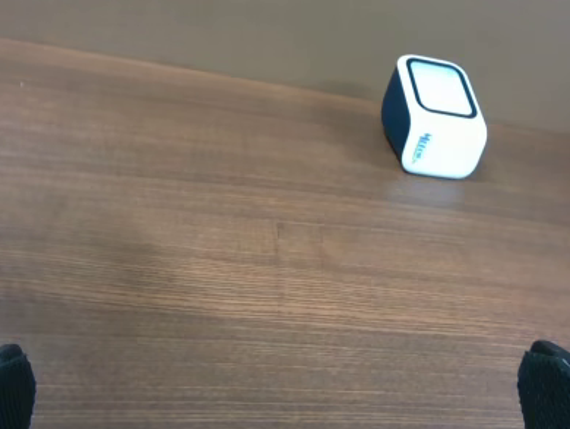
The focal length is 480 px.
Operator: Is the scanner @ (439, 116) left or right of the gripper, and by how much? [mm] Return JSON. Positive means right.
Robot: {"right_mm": 162}
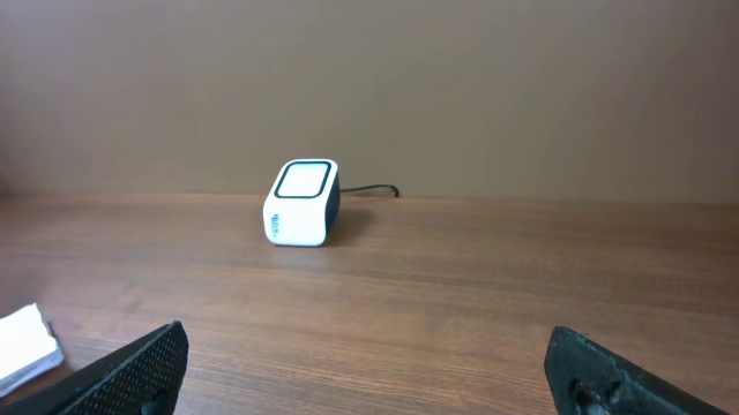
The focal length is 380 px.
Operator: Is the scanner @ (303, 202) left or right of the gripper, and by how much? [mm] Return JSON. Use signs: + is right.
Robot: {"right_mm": -88}
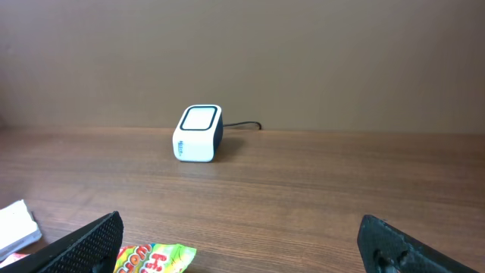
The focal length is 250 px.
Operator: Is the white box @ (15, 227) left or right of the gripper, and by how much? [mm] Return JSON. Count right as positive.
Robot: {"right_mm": -316}
